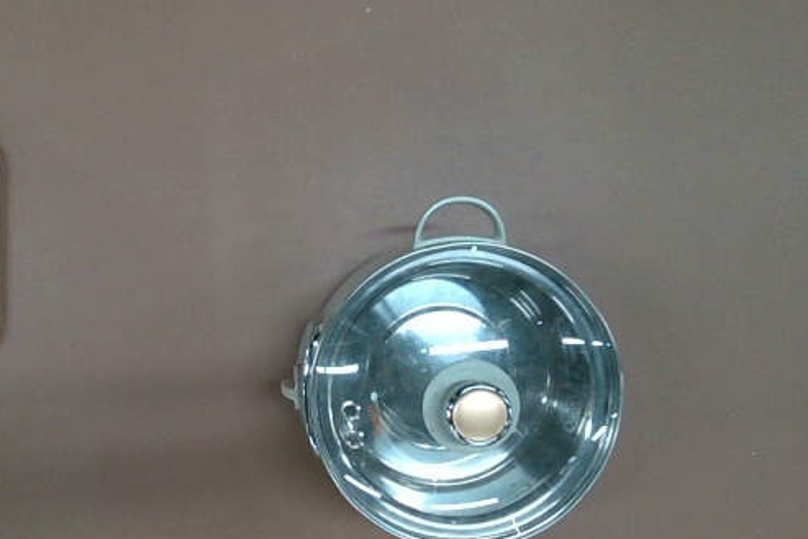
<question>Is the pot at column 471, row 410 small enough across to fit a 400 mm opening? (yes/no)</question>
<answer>yes</answer>
